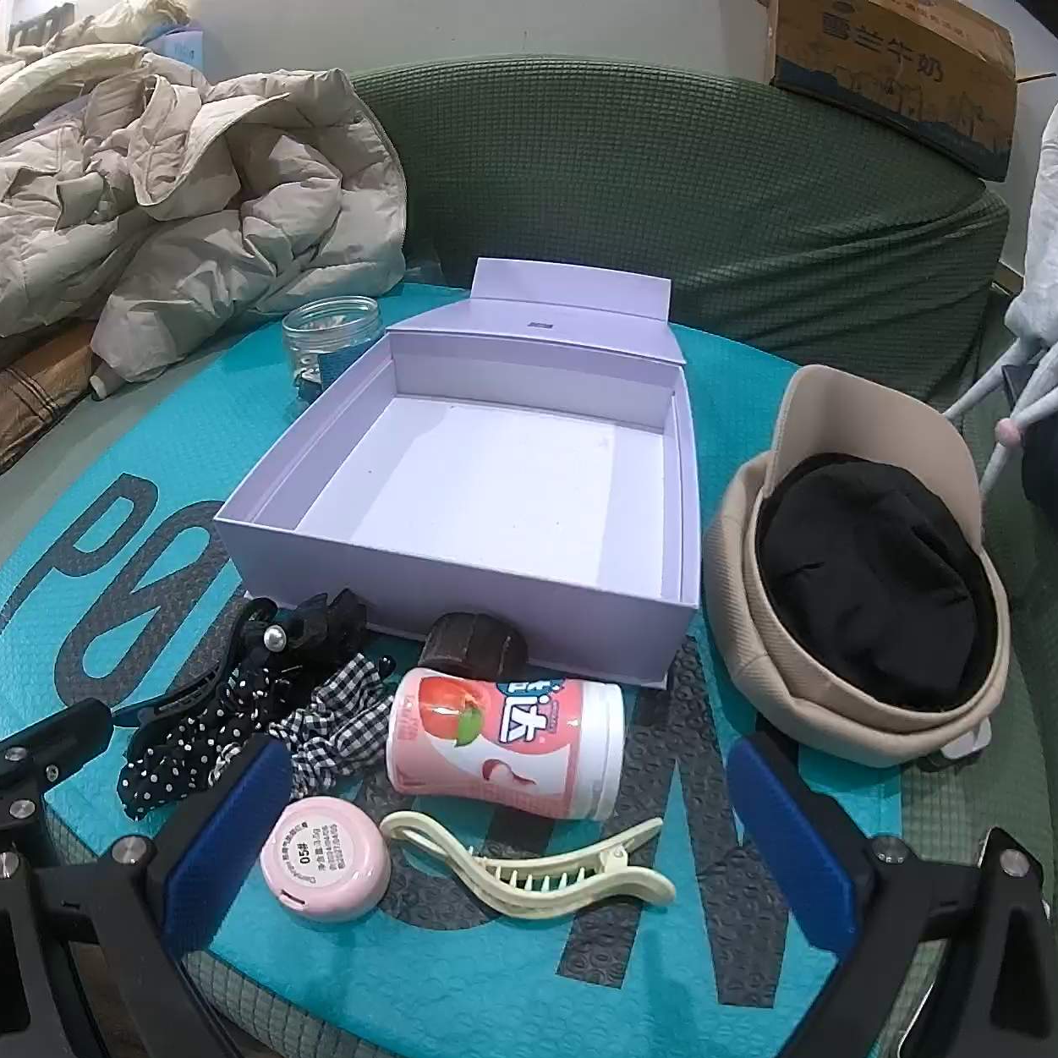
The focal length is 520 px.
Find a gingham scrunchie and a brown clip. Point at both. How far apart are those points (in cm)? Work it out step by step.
Gingham scrunchie: at (336, 720), depth ≈ 20.3 cm
Brown clip: at (475, 647), depth ≈ 20.8 cm
Offset across the image ≈ 6.6 cm
Depth offset = 20.8 - 20.3 = 0.5 cm
Distance = √(offset across the image² + depth offset²) = √(6.6² + 0.5²) = 6.6 cm
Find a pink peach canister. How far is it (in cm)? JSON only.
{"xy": [512, 745], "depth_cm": 17.6}
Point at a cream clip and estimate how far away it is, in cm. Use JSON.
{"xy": [537, 871], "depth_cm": 16.8}
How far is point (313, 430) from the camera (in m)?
0.297
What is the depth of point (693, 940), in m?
0.158
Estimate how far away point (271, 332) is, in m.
0.503
